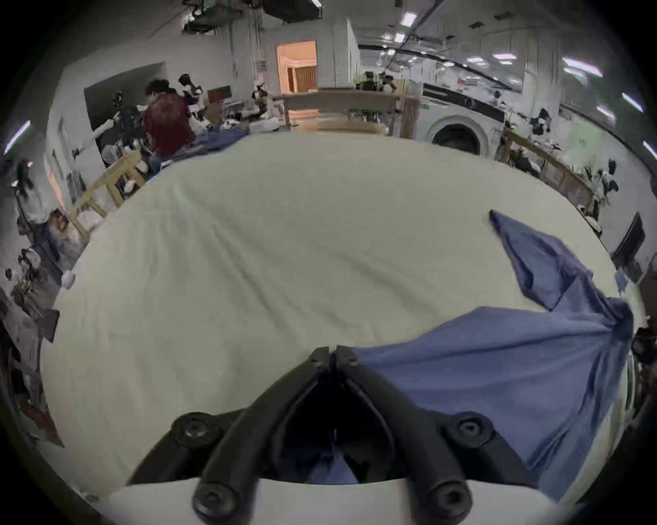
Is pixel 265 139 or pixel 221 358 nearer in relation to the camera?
pixel 221 358

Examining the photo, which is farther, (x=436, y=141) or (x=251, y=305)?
(x=436, y=141)

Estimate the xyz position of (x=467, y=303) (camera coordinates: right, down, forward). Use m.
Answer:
(0.158, 0.046, 0.184)

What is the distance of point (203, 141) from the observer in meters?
0.598

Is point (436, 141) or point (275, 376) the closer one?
point (275, 376)

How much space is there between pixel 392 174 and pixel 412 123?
874 mm

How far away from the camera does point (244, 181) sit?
0.376 metres

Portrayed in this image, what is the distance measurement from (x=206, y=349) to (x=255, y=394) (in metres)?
0.068

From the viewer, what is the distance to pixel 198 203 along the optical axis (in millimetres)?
328

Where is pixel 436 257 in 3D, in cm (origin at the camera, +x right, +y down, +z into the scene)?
(14.0, -0.8, 23.1)

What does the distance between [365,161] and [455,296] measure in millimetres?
400

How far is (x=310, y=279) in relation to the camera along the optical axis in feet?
0.691

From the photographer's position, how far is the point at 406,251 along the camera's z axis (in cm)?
23.8

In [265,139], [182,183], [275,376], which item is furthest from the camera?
[265,139]

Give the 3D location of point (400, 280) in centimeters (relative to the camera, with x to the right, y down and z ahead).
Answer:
(8.0, 2.0, 20.8)

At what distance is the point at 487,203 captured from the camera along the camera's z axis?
1.123 ft

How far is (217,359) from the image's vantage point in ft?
0.498

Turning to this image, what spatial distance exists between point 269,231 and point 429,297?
22.1 centimetres

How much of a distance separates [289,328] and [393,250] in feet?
0.512

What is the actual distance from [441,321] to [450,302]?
1.11 inches

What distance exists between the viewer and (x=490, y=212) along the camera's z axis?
0.314m

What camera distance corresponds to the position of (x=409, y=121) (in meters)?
0.897

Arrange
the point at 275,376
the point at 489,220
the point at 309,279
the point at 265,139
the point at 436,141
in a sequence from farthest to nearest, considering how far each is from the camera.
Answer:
the point at 436,141
the point at 265,139
the point at 489,220
the point at 309,279
the point at 275,376
